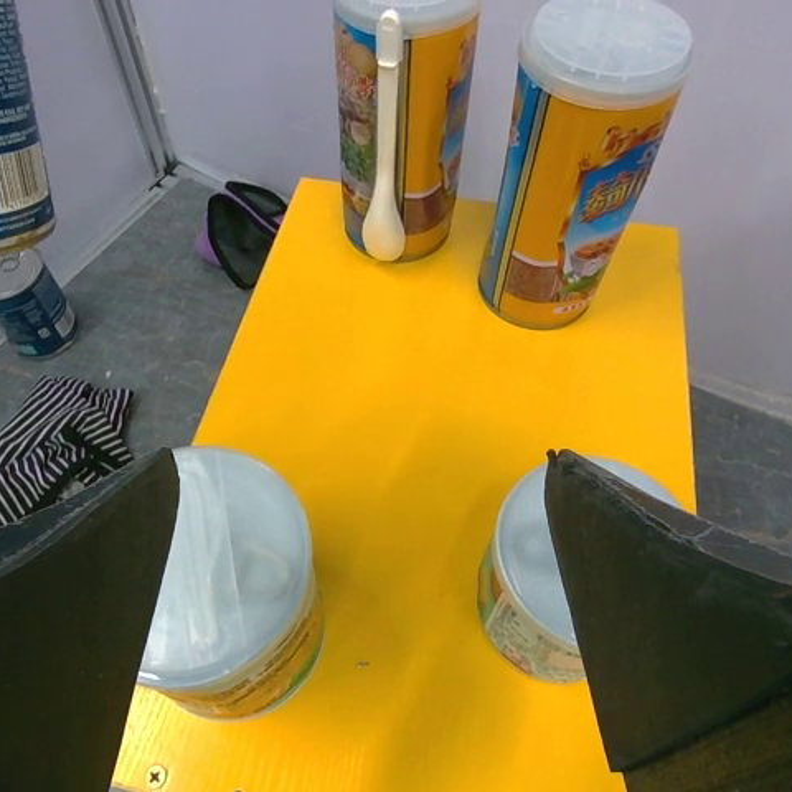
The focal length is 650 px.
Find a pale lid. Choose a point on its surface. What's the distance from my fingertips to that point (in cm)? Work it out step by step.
Where the fingertips would meet: pixel (358, 471), depth ≈ 14.9 cm
Pale lid: pixel (599, 53), depth ≈ 23.8 cm
Ahead = object depth − fingertip depth = 23.8 − 14.9 = 8.9 cm
Right of the fingertips ≈ 8.9 cm
Down from the fingertips ≈ -14.5 cm
Straight-line distance = √(ahead² + right² + down²) = √(8.9² + 8.9² + (-14.5)²) = 19.2 cm
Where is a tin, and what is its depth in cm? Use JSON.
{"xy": [15, 289], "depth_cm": 69.2}
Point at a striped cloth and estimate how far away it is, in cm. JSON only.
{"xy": [60, 444], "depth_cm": 66.6}
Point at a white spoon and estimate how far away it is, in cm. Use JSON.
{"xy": [383, 226], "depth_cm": 34.2}
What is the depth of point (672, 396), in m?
0.326
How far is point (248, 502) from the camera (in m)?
0.203
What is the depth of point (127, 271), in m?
0.850
